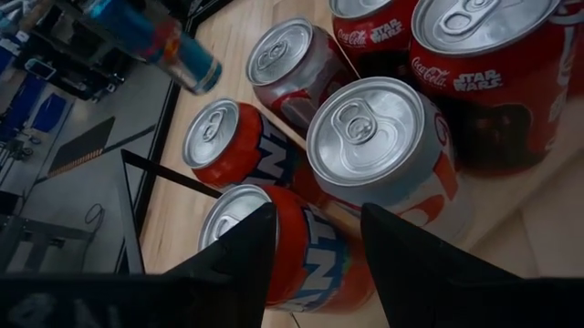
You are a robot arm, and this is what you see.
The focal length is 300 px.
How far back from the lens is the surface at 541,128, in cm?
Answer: 14.2 cm
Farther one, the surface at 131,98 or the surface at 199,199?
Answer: the surface at 131,98
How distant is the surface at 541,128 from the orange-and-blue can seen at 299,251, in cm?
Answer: 13.1 cm
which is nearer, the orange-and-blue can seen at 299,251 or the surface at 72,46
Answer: the orange-and-blue can seen at 299,251
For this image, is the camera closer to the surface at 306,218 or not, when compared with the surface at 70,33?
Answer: yes
